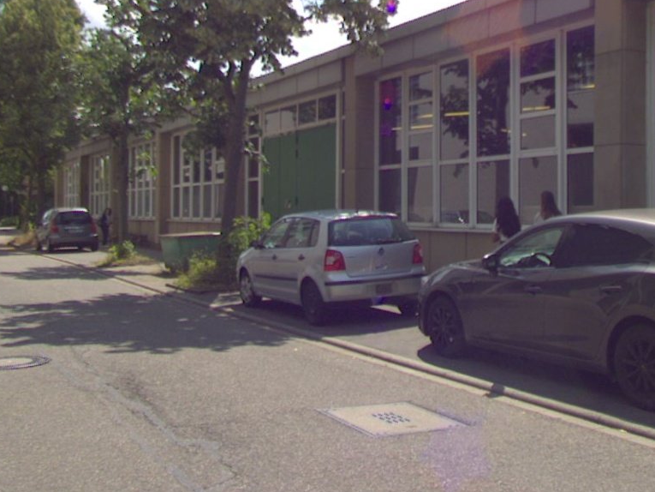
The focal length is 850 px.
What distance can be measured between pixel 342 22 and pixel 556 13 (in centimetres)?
388

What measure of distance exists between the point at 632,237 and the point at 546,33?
24.3 ft

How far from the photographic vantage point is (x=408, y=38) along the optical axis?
15766 millimetres

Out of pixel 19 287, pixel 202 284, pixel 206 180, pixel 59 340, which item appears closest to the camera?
pixel 59 340

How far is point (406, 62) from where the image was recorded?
1645 cm

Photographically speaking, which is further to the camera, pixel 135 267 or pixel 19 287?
pixel 135 267

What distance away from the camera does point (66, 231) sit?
31172 millimetres

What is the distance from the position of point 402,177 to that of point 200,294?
15.3ft

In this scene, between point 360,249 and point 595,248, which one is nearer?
point 595,248

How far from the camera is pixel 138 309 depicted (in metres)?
13.8

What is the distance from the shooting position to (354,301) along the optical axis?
10.9m

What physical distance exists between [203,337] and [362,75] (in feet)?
29.8

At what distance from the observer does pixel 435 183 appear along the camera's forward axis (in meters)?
16.0

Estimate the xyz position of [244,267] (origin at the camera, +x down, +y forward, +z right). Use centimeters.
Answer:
(31, 1331, -126)

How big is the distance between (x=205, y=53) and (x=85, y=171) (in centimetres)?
3362

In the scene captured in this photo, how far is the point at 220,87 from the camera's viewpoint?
16702 millimetres

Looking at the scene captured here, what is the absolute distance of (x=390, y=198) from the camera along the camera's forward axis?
18192 millimetres

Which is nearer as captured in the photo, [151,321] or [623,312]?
[623,312]

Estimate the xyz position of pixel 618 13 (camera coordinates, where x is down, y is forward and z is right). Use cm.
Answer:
(-302, 1113, 391)

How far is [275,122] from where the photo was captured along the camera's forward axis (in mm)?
22860

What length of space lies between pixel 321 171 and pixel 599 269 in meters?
14.0

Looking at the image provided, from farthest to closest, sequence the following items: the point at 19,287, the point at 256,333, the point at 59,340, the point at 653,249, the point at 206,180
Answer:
the point at 206,180, the point at 19,287, the point at 256,333, the point at 59,340, the point at 653,249

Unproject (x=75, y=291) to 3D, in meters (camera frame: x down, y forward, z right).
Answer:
(0.83, 16.74, -4.79)
